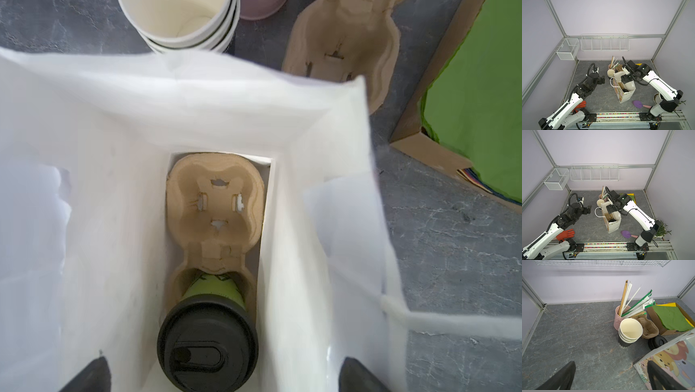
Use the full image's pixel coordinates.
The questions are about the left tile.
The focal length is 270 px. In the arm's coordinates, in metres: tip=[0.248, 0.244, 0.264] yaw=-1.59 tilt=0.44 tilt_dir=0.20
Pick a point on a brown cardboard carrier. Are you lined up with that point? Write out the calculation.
Brown cardboard carrier: pixel (216, 196)
Going straight down, the gripper lands at: (240, 259)
Error right in the image ≈ -0.029 m
Error up in the image ≈ 0.067 m
Image right, in the arm's axes = (cos(yaw), sin(yaw)) = (cos(-1.59), sin(-1.59)) = (-0.019, -1.000)
Image up, in the arm's axes = (-sin(yaw), cos(yaw)) = (1.000, -0.019)
Move = error right · image right + error up · image up = -0.029 · (-0.019, -1.000) + 0.067 · (1.000, -0.019) = (0.068, 0.028) m
Target = tip + move = (0.248, 0.244) + (0.068, 0.028) = (0.316, 0.272) m
Distance to move = √(0.068² + 0.028²) = 0.074 m
Lined up (within 0.02 m)? 0.074 ≥ 0.02, so no
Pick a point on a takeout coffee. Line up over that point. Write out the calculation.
Takeout coffee: pixel (208, 355)
Going straight down, the gripper lands at: (240, 259)
Error right in the image ≈ -0.025 m
Error up in the image ≈ -0.062 m
Image right, in the arm's axes = (cos(yaw), sin(yaw)) = (cos(-1.59), sin(-1.59)) = (-0.019, -1.000)
Image up, in the arm's axes = (-sin(yaw), cos(yaw)) = (1.000, -0.019)
Move = error right · image right + error up · image up = -0.025 · (-0.019, -1.000) + (-0.062) · (1.000, -0.019) = (-0.062, 0.026) m
Target = tip + move = (0.248, 0.244) + (-0.062, 0.026) = (0.186, 0.270) m
Distance to move = √((-0.062)² + 0.026²) = 0.067 m
Lined up to begin with (within 0.02 m)? 0.067 ≥ 0.02, so no
